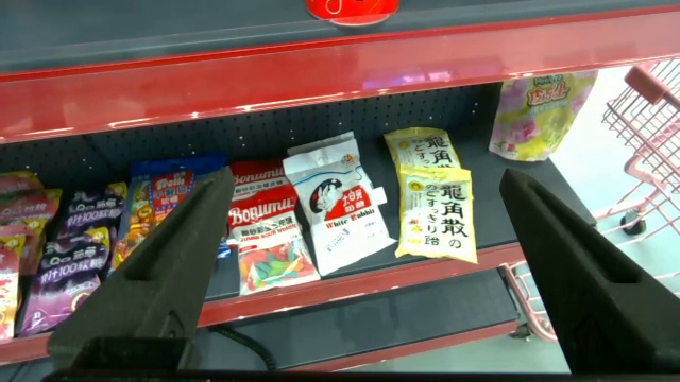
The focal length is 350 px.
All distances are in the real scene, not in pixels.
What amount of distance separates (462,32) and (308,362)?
817mm

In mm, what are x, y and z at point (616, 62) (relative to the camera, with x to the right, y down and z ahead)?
(212, -101, 271)

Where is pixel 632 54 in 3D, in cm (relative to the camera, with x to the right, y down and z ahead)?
(22.4, -10.7, 27.0)

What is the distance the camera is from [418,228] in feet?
1.945

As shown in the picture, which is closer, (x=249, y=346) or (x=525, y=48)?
(x=525, y=48)

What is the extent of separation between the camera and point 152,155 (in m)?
0.657

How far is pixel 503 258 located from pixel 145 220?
0.621 m

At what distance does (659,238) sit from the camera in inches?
45.40

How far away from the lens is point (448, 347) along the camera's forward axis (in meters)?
0.958

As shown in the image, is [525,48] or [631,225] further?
[631,225]

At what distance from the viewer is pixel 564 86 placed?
0.634 metres

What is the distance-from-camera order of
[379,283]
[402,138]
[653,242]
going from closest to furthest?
[379,283] < [402,138] < [653,242]

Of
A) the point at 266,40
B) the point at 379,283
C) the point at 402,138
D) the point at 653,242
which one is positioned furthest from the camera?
the point at 653,242

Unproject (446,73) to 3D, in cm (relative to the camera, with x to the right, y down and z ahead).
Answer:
(7.5, -8.4, 24.9)

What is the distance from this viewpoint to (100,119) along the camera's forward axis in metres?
0.219

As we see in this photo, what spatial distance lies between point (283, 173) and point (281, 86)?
42.5cm

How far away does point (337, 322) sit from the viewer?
90.7cm

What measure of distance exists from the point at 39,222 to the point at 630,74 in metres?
1.021

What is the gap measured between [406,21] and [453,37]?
0.114ft

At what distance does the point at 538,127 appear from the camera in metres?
0.665

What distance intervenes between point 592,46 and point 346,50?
186 millimetres

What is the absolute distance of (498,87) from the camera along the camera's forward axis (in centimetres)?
66.7

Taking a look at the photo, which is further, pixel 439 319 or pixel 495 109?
pixel 439 319
